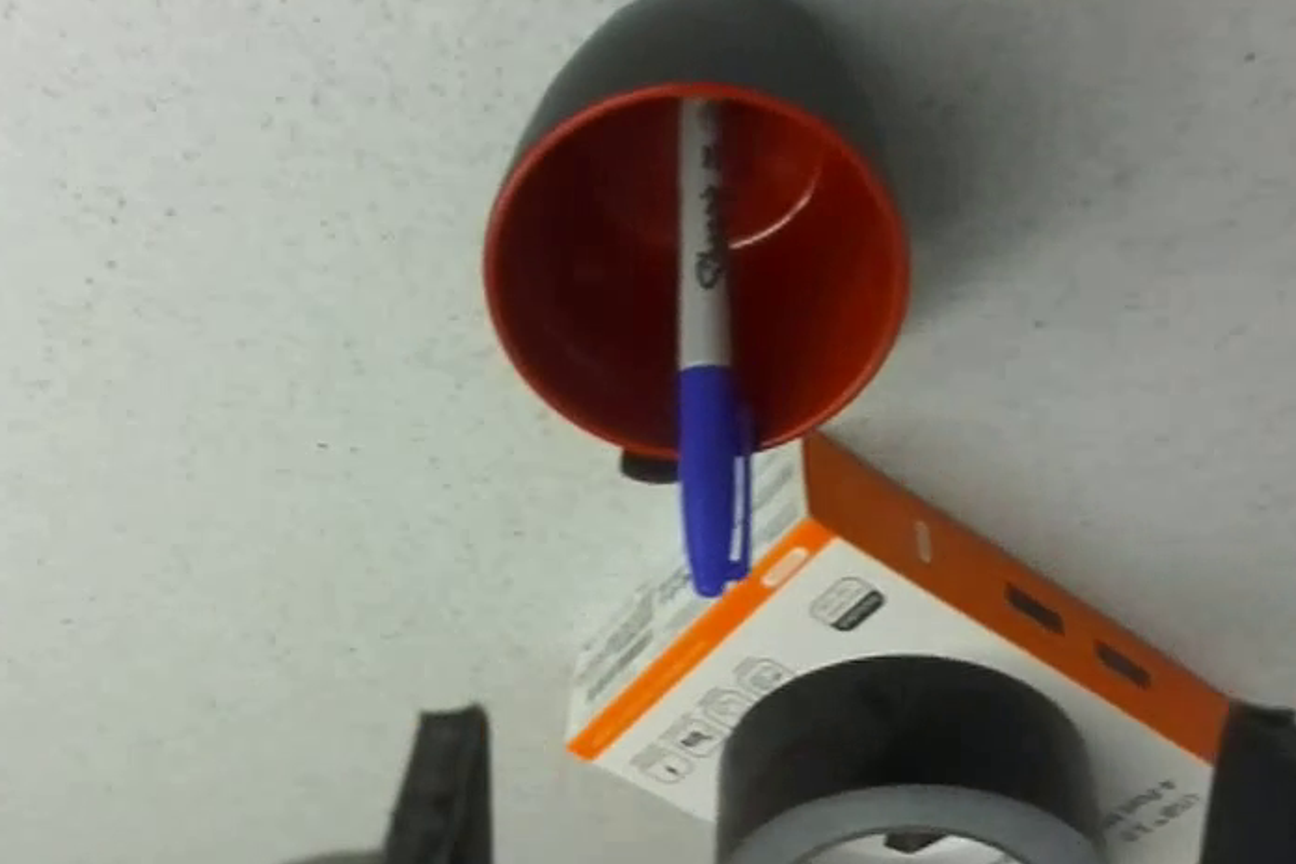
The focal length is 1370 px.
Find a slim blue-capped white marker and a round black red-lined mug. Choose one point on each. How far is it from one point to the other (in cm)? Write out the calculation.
Slim blue-capped white marker: at (710, 464), depth ≈ 29.9 cm
Round black red-lined mug: at (710, 41), depth ≈ 28.0 cm
Gap across the image ≈ 8.5 cm
Depth gap = 29.9 - 28.0 = 1.9 cm
Straight-line distance = √(gap across the image² + depth gap²) = √(8.5² + 1.9²) = 8.7 cm
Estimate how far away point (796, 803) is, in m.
0.38
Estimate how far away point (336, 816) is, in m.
0.56
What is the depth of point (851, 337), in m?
0.30
